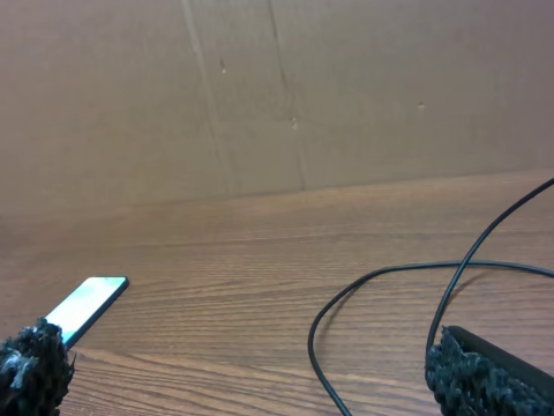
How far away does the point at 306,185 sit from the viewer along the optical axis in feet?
2.14

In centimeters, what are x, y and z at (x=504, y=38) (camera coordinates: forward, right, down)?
(48.7, 28.9, -21.5)

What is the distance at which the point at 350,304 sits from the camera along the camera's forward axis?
379 millimetres

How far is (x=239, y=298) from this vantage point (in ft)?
1.39

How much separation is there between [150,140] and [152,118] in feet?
0.14

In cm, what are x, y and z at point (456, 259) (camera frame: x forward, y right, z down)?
(40.7, 19.0, 5.5)

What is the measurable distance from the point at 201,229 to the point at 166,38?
1.045 ft

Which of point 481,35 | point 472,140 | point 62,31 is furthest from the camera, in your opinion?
point 62,31

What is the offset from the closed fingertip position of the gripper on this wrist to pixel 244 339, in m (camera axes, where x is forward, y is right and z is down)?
(0.270, -0.027, 0.094)

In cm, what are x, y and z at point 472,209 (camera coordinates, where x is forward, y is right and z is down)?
(48.6, 24.7, 0.2)

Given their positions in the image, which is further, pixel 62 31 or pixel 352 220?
pixel 62 31

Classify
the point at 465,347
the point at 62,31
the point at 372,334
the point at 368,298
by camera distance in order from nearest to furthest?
1. the point at 465,347
2. the point at 372,334
3. the point at 368,298
4. the point at 62,31

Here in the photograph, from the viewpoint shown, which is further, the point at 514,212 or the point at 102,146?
the point at 102,146

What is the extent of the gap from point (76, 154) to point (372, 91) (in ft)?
1.96

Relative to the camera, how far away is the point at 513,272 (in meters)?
0.37

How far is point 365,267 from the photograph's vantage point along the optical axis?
1.401 feet

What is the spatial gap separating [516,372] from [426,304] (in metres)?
0.31

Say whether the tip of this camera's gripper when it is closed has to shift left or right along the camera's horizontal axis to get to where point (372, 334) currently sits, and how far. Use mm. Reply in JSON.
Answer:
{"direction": "right", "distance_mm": 90}

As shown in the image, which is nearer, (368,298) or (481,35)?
(368,298)

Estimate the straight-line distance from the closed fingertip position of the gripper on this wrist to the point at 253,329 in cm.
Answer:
29.3

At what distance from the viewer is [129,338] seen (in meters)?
0.40

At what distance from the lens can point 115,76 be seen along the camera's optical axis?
0.66 meters

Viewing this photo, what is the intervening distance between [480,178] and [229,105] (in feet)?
1.32

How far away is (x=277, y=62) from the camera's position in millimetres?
576

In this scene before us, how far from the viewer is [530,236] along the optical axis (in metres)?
0.41

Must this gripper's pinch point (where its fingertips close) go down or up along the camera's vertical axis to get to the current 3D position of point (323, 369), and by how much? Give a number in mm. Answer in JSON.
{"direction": "down", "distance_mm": 101}

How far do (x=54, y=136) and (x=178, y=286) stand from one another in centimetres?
50.5
